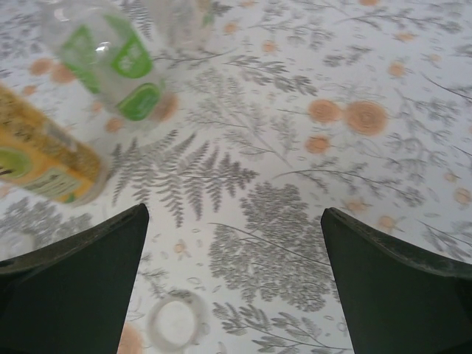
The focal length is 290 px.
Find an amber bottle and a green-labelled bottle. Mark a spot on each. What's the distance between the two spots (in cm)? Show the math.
Amber bottle: pixel (44, 162), depth ≈ 22.3 cm
Green-labelled bottle: pixel (110, 59), depth ≈ 22.6 cm
Offset across the image ≈ 9.5 cm
Depth offset = 22.6 - 22.3 = 0.3 cm
Distance = √(offset across the image² + depth offset²) = √(9.5² + 0.3²) = 9.5 cm
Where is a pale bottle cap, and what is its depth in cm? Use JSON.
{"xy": [175, 325], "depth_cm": 23.9}
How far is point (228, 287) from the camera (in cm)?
24.4
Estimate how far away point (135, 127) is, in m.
0.318
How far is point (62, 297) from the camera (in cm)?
7.8
